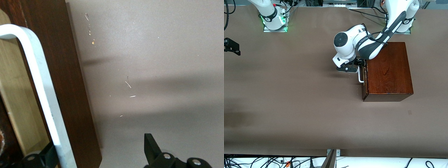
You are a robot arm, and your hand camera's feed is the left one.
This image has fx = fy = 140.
Input: what sideways move puts the gripper in line with the handle at <38, 87>?
[A] right 5.2 centimetres
[B] left 5.2 centimetres
Output: B
Input: How far back from the lens is the handle at <38, 87>?
[A] 22.2 centimetres
[B] 11.3 centimetres
Output: B
Input: In the tool frame, what's the up-or-down component of the offset to the handle at <38, 87> from the tool axis?
[A] down 6.5 centimetres
[B] up 6.5 centimetres
Output: B
